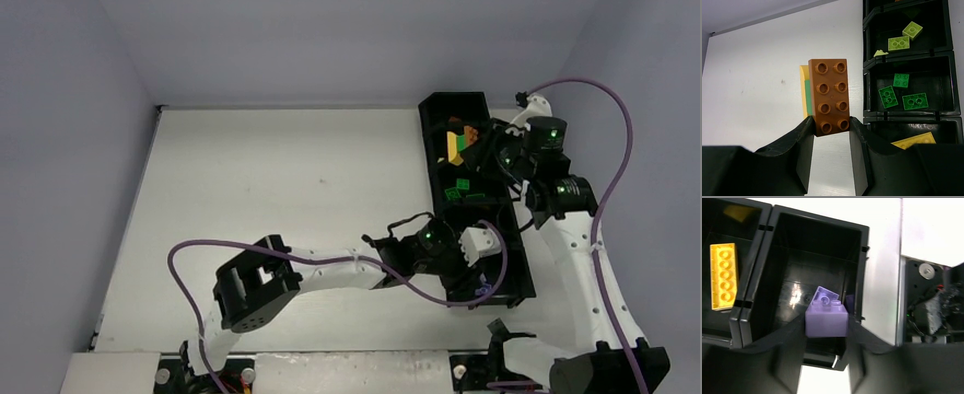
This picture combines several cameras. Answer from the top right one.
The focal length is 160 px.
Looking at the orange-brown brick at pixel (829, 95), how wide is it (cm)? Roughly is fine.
About 3 centimeters across.
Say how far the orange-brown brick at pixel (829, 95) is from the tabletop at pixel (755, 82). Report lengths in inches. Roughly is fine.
Roughly 21 inches.
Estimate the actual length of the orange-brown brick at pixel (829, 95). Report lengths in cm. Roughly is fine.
I make the orange-brown brick at pixel (829, 95) about 6 centimeters.
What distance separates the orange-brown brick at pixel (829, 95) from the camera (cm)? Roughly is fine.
Approximately 13 centimeters.
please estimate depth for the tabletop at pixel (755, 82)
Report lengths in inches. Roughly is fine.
Maybe 23 inches.
